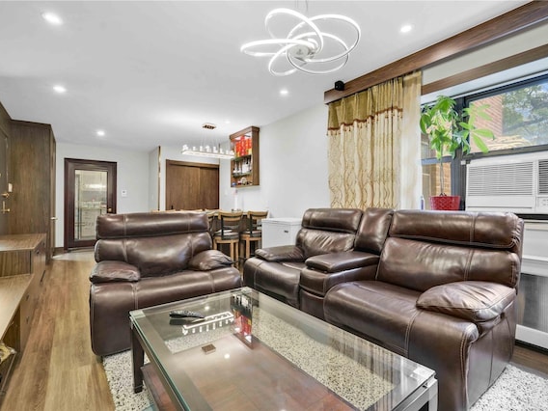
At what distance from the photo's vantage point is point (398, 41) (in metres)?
2.63

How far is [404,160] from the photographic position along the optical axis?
306 cm

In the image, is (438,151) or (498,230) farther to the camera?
(438,151)

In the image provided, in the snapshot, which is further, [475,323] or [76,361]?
[76,361]

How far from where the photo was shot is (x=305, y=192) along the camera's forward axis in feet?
14.8

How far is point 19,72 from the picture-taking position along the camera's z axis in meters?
3.14

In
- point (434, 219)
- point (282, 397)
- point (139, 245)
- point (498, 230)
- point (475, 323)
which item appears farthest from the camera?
point (139, 245)

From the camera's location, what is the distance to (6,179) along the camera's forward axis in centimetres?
401

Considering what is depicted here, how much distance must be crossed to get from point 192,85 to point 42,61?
4.92 ft

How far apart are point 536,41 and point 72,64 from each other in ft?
14.1

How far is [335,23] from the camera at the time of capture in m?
2.33

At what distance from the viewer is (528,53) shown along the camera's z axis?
220cm

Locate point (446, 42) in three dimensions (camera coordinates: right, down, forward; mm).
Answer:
(1645, -1553, 2636)

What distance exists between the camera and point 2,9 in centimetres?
213

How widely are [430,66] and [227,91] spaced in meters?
2.42

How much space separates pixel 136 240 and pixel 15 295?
0.89m

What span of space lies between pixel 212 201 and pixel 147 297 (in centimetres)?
566

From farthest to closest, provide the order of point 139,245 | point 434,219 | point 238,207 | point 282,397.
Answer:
1. point 238,207
2. point 139,245
3. point 434,219
4. point 282,397

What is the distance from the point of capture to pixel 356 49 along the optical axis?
277 centimetres

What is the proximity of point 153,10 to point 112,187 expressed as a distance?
20.0ft

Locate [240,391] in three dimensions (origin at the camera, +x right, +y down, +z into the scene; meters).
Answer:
(-0.14, 0.78, 1.18)

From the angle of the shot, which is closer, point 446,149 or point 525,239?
point 525,239

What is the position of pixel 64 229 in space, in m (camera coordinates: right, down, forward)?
(-4.90, 0.55, 6.55)
